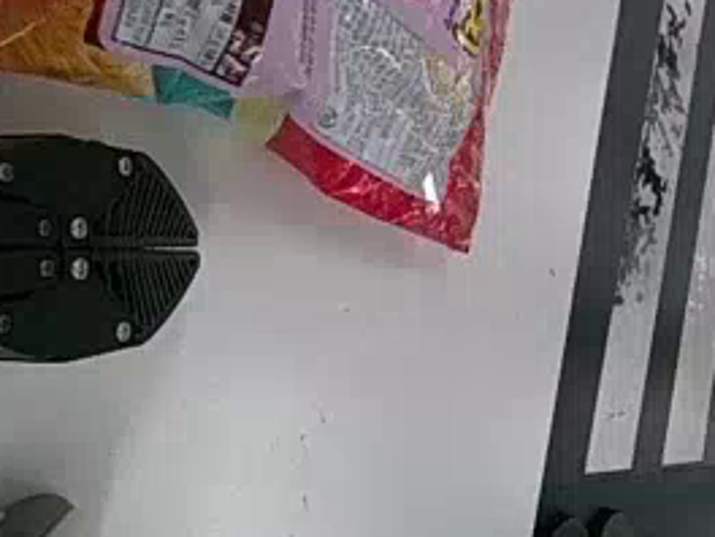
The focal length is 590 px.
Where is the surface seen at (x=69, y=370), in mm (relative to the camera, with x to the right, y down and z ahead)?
(-99, 35, 207)

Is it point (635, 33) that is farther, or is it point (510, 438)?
point (635, 33)

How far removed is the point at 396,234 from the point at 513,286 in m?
0.112

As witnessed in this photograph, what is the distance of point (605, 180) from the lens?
6.565ft

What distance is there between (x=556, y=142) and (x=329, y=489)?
0.876 ft

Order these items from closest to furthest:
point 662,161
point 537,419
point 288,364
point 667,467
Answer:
point 288,364
point 537,419
point 662,161
point 667,467

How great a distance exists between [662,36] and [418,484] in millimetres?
2433

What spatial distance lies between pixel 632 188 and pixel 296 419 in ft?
7.153

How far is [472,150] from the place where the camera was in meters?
0.280

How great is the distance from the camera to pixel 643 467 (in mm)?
2447

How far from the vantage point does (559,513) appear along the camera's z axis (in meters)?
2.006

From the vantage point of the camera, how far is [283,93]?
0.631ft

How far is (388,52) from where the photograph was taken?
0.226 meters

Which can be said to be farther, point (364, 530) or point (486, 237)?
point (486, 237)

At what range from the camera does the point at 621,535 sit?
2336mm

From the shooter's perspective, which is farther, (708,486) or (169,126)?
(708,486)

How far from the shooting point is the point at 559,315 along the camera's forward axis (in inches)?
16.42

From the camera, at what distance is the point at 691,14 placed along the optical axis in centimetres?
239.1

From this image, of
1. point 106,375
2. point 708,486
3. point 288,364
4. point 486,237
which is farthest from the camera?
point 708,486

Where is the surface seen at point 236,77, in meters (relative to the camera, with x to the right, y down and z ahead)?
(-0.037, -0.058, 0.179)

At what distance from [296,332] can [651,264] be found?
7.843 feet

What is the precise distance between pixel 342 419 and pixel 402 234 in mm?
97

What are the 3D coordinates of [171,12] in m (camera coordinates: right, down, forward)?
(-0.051, -0.070, 0.159)
